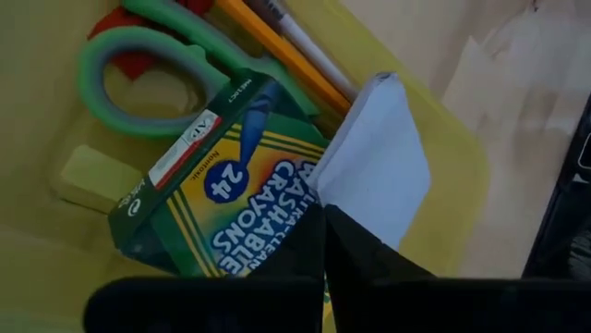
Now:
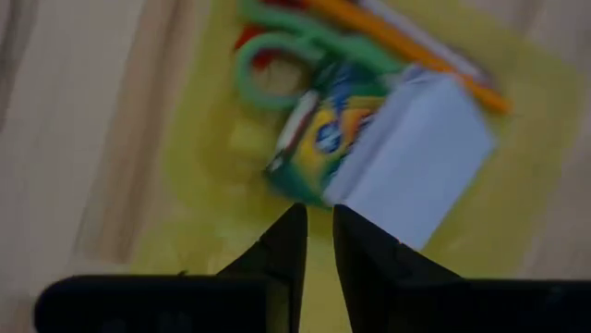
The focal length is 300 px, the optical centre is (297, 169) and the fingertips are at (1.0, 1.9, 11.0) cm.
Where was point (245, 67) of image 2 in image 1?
[95, 66]
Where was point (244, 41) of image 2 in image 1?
[103, 28]
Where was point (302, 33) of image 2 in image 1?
[194, 40]
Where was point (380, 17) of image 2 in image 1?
[299, 47]
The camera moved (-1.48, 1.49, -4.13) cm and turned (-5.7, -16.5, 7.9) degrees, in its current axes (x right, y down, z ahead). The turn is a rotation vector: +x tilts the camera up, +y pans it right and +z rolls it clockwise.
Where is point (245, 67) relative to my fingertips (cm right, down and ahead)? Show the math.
Same point in image 1: (95, 66)
Lens distortion: small
Without the rotation = (95, 66) rotated by (5.7, 16.5, -7.9) degrees = (186, 69)
Shift in x = 186 - 245 = -59 px
Pixels from centre = 186 - 297 = -111 px
Depth = (focal length × move right - pixels from centre × move ahead) / shift = (300 × (-1.48) - (-111) × (-4.13)) / (-59) = (-444 - 458.43) / (-59) = -902.43 / (-59) = 15.3 cm
Right of the camera = (x - centre x) × depth / focal length = (245 - 297) × 15.3 / 300 = -2.7 cm
Down from the camera = (y - centre y) × depth / focal length = (67 - 169) × 15.3 / 300 = -5.2 cm
From the fingertips = (right, down, depth) - fingertips = (-2.7, -5.2, 15.3) - (1.0, 1.9, 11.0) = (-3.7, -7.1, 4.3) cm
Between the fingers? no
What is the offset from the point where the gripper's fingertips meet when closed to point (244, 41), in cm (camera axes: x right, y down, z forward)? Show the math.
Same point in image 1: (103, 28)
Lens distortion: small
Without the rotation = (103, 28) rotated by (5.7, 16.5, -7.9) degrees = (186, 33)
Shift in x = 186 - 244 = -58 px
Pixels from centre = 186 - 297 = -111 px
Depth = (focal length × move right - pixels from centre × move ahead) / shift = (300 × (-1.48) - (-111) × (-4.13)) / (-58) = (-444 - 458.43) / (-58) = -902.43 / (-58) = 15.6 cm
Right of the camera = (x - centre x) × depth / focal length = (244 - 297) × 15.6 / 300 = -2.8 cm
Down from the camera = (y - centre y) × depth / focal length = (41 - 169) × 15.6 / 300 = -6.7 cm
From the fingertips = (right, down, depth) - fingertips = (-2.8, -6.7, 15.6) - (1.0, 1.9, 11.0) = (-3.8, -8.6, 4.6) cm
Between the fingers? no
